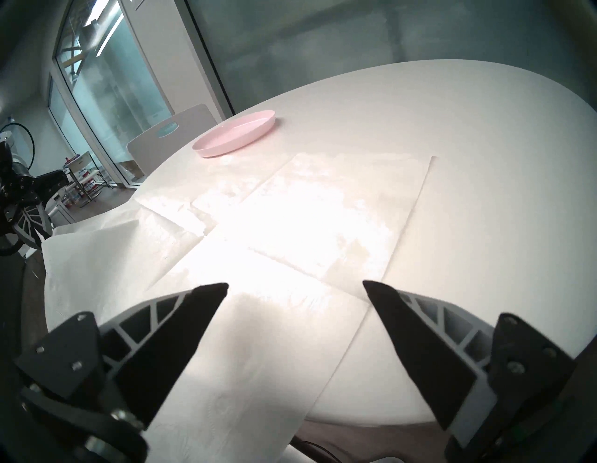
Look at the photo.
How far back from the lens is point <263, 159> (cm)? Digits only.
32.2
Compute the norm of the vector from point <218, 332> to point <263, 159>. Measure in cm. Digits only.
24.9
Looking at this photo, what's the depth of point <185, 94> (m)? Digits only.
1.280
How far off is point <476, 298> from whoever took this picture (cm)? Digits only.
9.9
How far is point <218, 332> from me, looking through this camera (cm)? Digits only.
13.2
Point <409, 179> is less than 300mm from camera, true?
Yes.
